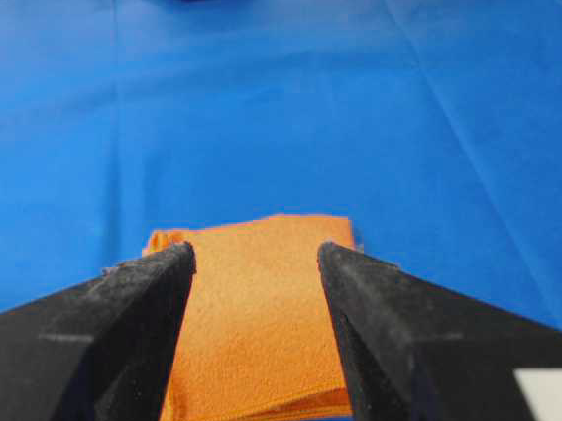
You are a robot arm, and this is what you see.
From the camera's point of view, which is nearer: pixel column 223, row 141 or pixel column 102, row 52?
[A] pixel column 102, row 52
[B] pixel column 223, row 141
[B] pixel column 223, row 141

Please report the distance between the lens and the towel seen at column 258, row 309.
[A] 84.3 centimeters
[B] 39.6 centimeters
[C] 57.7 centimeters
[B] 39.6 centimeters

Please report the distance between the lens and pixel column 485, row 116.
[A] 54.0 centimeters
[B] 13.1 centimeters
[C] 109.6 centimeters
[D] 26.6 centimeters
[A] 54.0 centimeters

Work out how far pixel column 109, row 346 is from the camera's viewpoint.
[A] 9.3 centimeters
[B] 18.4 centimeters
[A] 9.3 centimeters

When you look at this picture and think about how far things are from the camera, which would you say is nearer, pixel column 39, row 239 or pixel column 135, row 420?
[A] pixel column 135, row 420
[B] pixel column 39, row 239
[A] pixel column 135, row 420

